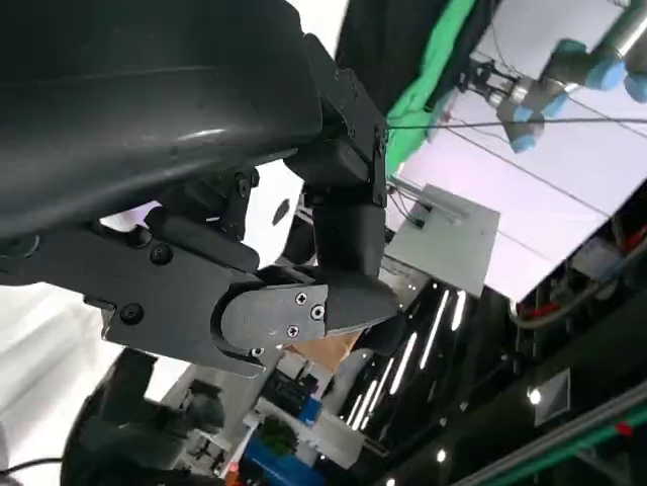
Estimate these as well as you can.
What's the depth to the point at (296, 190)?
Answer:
around 0.786 meters
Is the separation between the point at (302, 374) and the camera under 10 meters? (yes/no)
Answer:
yes
